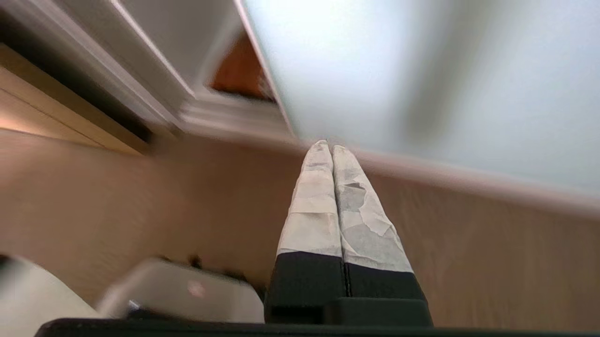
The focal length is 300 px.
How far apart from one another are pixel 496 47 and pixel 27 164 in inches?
56.09

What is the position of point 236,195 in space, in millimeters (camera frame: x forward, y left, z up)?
(931, 200, -83)

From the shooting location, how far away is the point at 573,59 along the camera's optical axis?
1.309 feet

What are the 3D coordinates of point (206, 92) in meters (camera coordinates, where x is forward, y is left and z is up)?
(0.999, 0.313, 0.254)

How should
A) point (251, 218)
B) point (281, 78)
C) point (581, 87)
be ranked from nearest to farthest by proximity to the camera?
point (581, 87), point (281, 78), point (251, 218)

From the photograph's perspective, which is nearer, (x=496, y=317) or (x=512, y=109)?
(x=512, y=109)

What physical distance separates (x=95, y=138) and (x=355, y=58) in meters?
0.871

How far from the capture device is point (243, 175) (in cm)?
95.2

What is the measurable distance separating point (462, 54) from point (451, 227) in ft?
1.695

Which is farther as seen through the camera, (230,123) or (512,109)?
(230,123)

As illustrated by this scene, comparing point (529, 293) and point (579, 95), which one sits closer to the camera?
point (579, 95)

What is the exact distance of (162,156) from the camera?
3.337 feet

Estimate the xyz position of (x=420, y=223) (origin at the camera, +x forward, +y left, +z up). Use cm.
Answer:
(82.1, -32.5, -15.0)

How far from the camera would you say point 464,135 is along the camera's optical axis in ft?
2.093

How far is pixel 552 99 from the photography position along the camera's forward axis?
0.475 m

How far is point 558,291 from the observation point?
724mm

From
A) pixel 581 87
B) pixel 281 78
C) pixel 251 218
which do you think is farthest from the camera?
pixel 251 218

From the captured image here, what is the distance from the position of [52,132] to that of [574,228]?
158.6 centimetres

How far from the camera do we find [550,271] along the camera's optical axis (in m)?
0.739

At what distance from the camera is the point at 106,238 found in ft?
3.053

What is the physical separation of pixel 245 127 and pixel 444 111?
573mm

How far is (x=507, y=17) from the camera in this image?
1.212 ft

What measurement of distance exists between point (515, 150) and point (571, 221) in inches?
12.86
